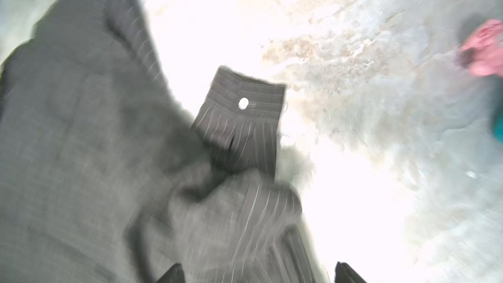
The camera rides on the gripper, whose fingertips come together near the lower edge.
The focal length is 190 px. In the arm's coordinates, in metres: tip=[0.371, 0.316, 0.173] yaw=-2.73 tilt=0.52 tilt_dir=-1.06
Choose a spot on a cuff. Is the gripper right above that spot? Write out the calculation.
Cuff: pixel (244, 115)
Going straight down, the gripper lands at: (262, 211)
Error right in the image ≈ -0.023 m
Error up in the image ≈ 0.122 m
Image right, in the arm's axes = (cos(yaw), sin(yaw)) = (cos(-2.73), sin(-2.73)) = (-0.916, -0.400)
Image up, in the arm's axes = (-sin(yaw), cos(yaw)) = (0.400, -0.916)
Move = error right × image right + error up × image up = -0.023 × (-0.916, -0.400) + 0.122 × (0.400, -0.916) = (0.070, -0.103) m
Target = tip + move = (0.371, 0.316) + (0.070, -0.103) = (0.441, 0.213) m
Length of the move = √(0.070² + (-0.103)²) = 0.125 m
Lined up (within 0.02 m)? 0.125 ≥ 0.02, so no
